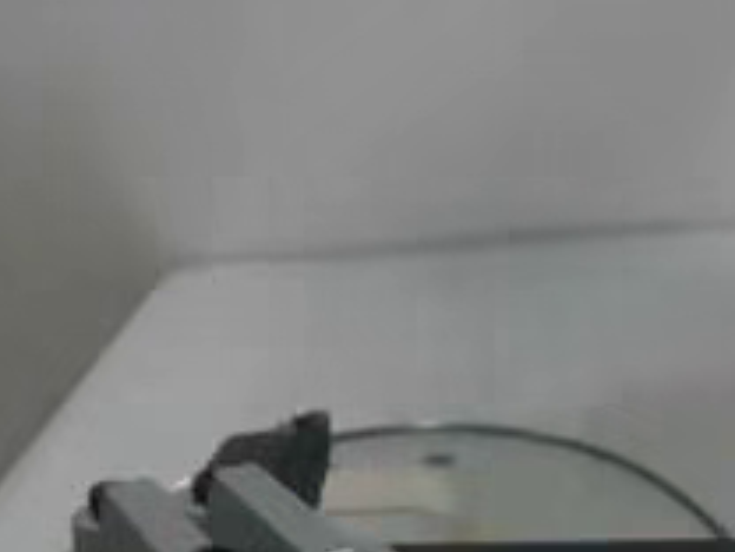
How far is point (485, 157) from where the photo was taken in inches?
29.00

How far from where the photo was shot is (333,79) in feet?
2.40

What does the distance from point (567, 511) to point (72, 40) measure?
450 mm

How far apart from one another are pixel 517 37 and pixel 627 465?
0.31m

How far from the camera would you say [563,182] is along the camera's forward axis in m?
0.73

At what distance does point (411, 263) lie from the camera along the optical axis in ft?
2.44

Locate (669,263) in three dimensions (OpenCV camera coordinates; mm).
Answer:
(182, -8, 684)

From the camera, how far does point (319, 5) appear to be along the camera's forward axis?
71.1 cm

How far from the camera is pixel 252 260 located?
31.11 inches

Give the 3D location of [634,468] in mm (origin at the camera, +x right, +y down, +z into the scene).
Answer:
(114, 81, 493)

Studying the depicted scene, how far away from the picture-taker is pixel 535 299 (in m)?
0.67

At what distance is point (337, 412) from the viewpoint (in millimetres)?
588

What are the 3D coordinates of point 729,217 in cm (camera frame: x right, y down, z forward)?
(23.4, -3.7, 72.7)

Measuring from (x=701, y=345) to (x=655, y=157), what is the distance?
16.8cm

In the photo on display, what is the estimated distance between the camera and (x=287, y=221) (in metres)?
0.78
